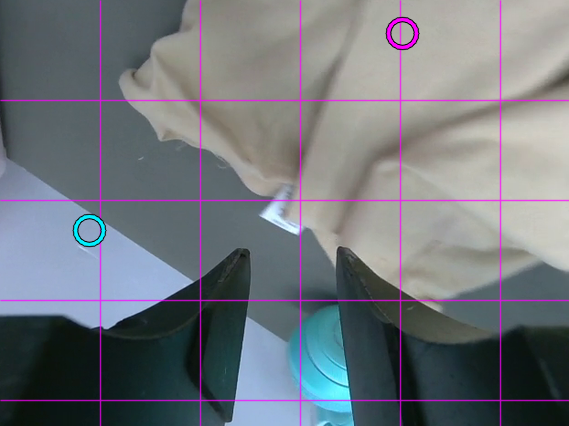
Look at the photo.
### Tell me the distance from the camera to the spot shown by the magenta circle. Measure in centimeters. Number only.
14.9

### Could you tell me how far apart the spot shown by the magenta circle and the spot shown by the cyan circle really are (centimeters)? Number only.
35.9

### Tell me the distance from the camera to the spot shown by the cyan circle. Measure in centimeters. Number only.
38.0

